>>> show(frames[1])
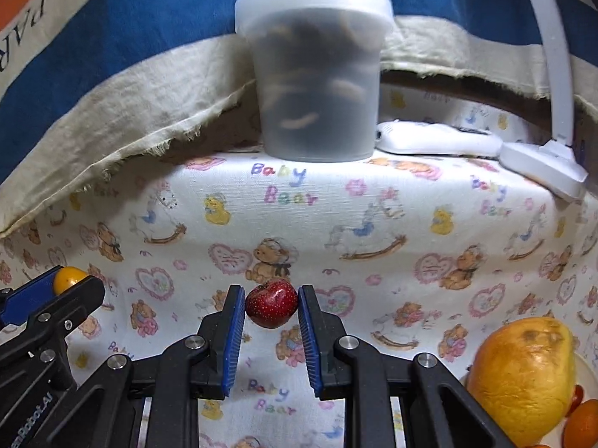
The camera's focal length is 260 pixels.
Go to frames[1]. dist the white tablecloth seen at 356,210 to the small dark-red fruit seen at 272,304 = 7 cm
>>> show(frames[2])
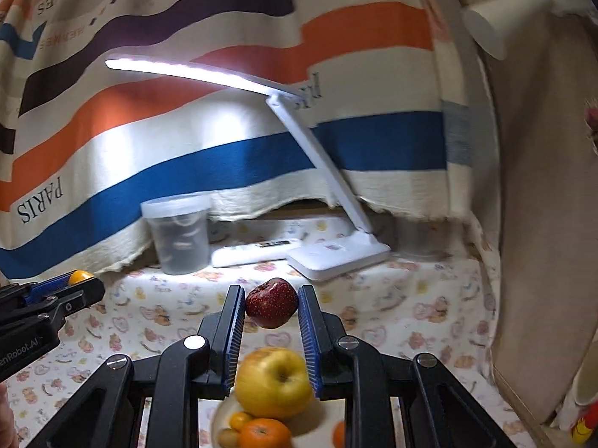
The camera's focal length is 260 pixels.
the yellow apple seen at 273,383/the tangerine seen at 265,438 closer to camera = The tangerine
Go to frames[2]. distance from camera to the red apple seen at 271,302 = 11 cm
